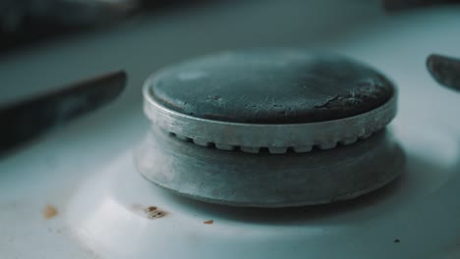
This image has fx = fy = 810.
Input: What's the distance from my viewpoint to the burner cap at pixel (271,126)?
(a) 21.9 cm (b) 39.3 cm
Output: (a)
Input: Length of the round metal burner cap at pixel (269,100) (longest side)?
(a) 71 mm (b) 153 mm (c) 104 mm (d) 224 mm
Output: (a)
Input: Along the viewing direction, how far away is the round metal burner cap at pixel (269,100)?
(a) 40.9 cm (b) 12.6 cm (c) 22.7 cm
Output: (c)
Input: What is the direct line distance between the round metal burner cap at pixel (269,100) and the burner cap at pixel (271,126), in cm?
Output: 1.1 cm
